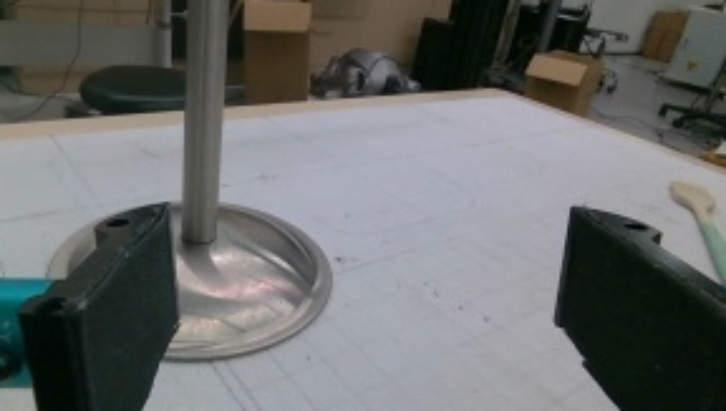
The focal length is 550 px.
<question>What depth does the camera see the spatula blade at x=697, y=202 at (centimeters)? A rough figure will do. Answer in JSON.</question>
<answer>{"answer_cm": 51}</answer>
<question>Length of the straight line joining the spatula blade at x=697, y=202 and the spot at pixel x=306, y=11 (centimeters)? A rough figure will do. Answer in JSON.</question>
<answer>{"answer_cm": 187}</answer>
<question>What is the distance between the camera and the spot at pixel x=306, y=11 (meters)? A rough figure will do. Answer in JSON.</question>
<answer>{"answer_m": 2.14}</answer>
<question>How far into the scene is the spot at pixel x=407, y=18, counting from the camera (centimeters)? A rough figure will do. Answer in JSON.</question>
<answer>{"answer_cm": 320}</answer>
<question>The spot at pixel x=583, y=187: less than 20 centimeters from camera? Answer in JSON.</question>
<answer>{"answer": false}</answer>
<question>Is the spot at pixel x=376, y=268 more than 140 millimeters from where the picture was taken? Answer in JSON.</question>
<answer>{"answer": true}</answer>
